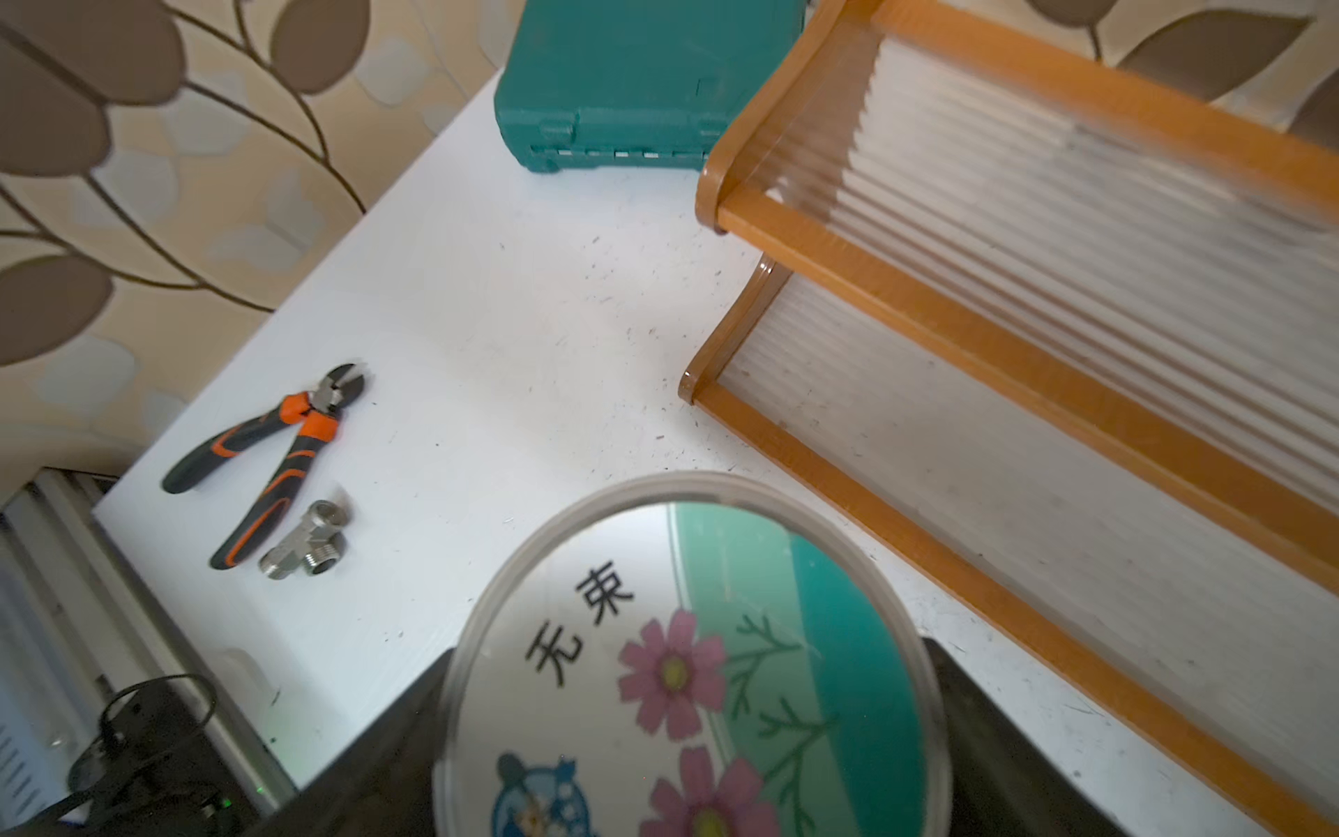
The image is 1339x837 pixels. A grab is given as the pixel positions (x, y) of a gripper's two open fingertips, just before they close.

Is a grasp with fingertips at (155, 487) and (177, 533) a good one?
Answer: No

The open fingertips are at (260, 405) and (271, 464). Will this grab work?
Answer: Yes

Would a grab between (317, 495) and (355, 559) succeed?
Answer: Yes

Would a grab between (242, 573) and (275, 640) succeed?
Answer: No

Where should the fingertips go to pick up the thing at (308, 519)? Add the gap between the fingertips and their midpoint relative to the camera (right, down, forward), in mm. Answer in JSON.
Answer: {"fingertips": [[266, 590], [360, 506]], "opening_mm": 82, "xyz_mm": [-267, 94, 341]}

